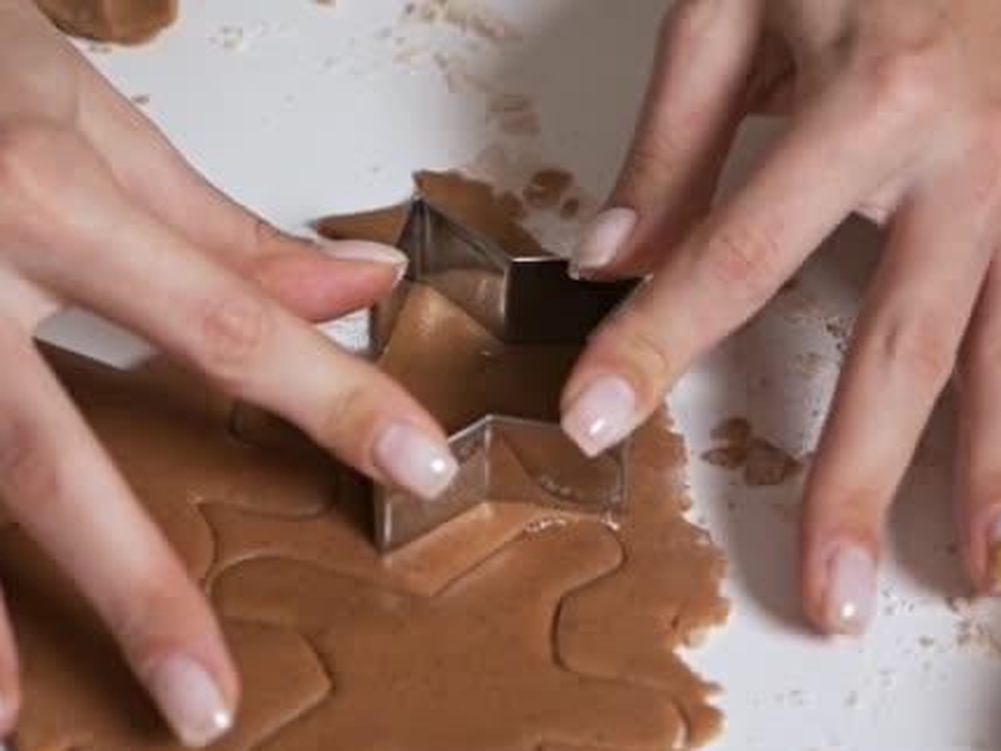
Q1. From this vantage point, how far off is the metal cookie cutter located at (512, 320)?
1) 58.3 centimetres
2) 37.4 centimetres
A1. 1

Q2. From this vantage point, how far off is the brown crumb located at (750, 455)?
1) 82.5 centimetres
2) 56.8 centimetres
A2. 2

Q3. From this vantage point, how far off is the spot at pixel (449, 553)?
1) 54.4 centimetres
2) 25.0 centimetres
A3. 1

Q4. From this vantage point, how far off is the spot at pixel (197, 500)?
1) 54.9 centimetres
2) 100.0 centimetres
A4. 1

